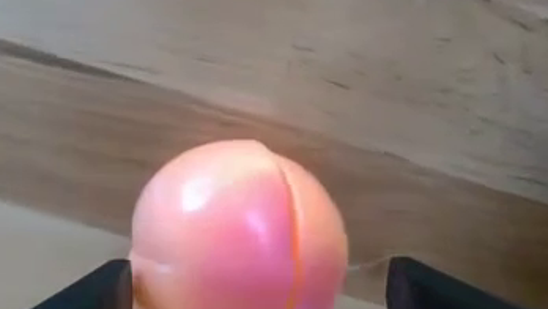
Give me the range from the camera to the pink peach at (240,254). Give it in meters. Somewhere near 0.103 meters.
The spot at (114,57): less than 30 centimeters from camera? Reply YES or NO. YES
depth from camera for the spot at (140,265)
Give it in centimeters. 10.7 centimeters from the camera.
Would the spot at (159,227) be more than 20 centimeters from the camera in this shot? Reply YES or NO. NO
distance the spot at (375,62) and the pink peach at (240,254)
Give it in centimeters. I get 6.3 centimeters.
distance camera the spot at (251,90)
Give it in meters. 0.135 meters.
